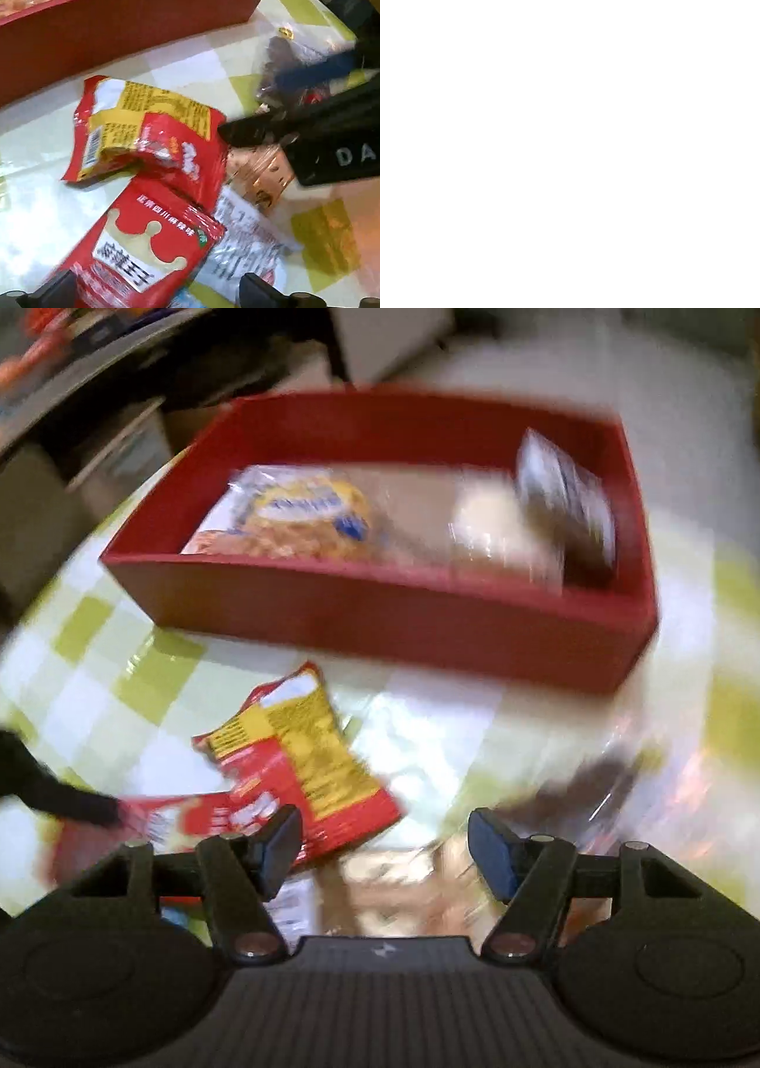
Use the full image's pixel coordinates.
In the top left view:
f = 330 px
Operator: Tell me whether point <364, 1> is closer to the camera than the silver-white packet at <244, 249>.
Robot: no
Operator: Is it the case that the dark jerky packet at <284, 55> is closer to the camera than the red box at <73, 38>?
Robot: no
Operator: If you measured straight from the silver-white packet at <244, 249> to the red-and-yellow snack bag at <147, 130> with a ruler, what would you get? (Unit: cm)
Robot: Close to 8.7 centimeters.
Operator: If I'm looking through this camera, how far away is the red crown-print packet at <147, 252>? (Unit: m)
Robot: The depth is 0.154 meters.
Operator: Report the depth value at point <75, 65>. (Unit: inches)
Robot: Somewhere near 7.9 inches.
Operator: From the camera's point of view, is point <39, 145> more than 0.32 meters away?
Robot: no
